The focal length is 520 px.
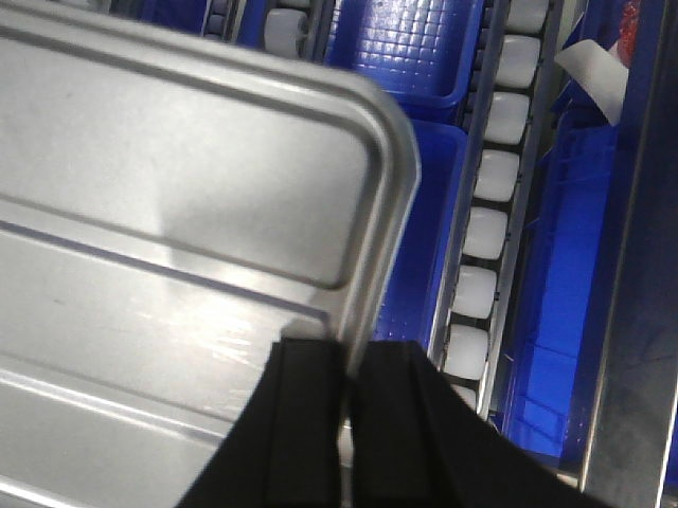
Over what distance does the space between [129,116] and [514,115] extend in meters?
0.24

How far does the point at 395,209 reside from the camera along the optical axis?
0.384 feet

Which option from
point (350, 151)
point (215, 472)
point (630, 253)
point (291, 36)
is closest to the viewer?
point (215, 472)

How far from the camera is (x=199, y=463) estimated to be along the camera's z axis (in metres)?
0.14

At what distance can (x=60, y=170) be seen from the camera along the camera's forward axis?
0.13 metres

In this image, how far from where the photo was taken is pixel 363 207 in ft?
0.39

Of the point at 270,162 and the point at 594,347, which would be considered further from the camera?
the point at 594,347

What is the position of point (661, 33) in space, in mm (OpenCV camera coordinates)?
(166, -104, 271)

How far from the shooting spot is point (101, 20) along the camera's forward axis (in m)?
0.12

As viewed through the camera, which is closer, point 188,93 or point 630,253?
point 188,93

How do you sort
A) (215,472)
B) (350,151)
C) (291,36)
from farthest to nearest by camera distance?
(291,36) > (350,151) > (215,472)

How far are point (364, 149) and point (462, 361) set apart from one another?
0.24m

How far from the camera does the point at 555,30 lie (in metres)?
0.36

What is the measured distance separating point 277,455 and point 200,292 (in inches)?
2.36

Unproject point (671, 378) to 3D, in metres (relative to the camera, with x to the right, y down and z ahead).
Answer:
(0.151, 0.065, 0.238)

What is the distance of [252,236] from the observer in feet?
0.40

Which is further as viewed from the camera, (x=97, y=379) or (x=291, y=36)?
(x=291, y=36)

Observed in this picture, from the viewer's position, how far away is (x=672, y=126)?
0.26 meters

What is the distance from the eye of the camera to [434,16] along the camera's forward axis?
78.7cm

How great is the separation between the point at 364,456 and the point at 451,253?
263 millimetres

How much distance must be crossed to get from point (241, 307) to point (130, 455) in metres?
0.06

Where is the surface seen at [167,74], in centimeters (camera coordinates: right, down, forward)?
(-3.9, -3.7, 12.0)

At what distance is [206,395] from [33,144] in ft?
0.25
